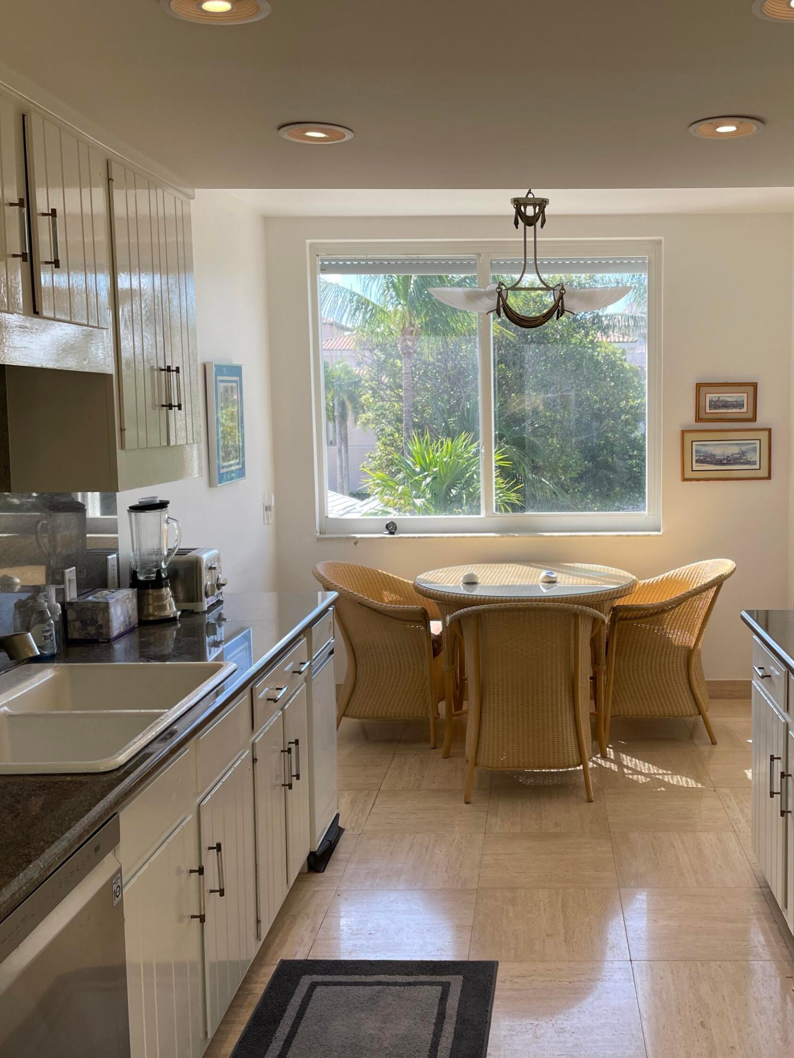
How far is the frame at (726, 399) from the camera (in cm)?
551.5
